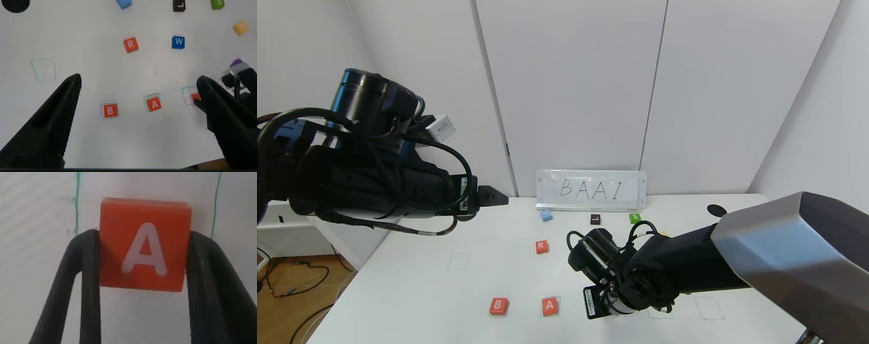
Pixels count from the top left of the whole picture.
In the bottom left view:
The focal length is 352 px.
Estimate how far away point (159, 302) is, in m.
0.160
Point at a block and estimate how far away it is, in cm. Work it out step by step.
Location: (146, 246)
Opposite edges: (141, 288), (147, 200)
Size in pixels = √((147 − 141)² + (288 − 200)²) = 88 px
Actual size ≈ 2.9 cm
Depth = focal length × actual size ÷ size in pixels = 352 × 2.9 ÷ 88 = 11.6 cm
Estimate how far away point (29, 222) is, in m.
0.150
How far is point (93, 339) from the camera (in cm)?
8.0
